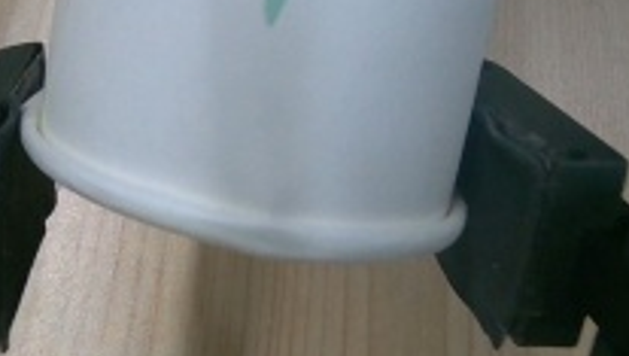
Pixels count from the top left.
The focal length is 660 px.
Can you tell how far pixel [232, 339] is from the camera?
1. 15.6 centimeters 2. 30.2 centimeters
1

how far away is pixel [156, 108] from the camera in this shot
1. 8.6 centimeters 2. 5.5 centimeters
2

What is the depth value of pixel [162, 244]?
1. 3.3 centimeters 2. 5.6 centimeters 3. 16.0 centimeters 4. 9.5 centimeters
3

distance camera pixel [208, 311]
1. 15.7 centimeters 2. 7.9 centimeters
1

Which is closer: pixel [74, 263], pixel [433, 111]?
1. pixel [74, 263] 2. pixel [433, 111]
2

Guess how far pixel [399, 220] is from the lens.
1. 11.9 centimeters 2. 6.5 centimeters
2

